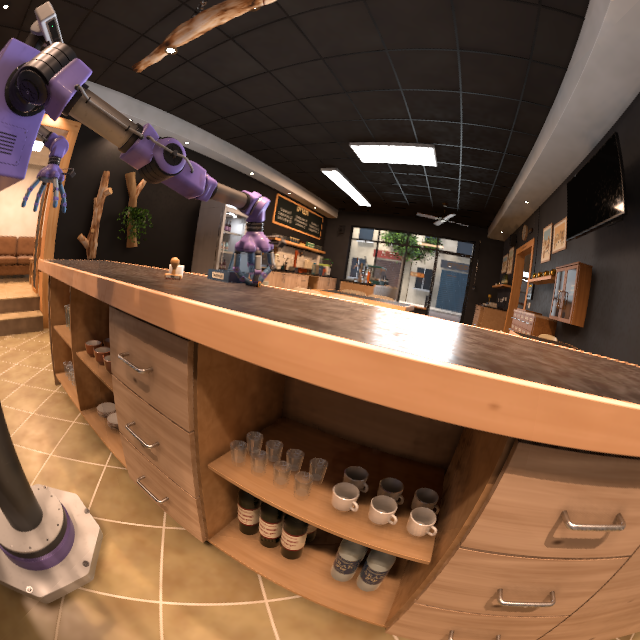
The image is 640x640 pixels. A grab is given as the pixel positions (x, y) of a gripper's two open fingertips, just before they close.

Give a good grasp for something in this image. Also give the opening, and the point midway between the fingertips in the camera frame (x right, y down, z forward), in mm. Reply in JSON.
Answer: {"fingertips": [[366, 509], [387, 526]], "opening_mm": 69, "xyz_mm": [126, 438, 517]}

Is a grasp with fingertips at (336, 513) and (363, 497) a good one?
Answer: Yes

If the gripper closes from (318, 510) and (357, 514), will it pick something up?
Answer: No

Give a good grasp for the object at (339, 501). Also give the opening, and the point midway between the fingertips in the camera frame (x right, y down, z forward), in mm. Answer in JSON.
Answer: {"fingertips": [[327, 495], [360, 503]], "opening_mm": 80, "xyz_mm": [55, 419, 570]}

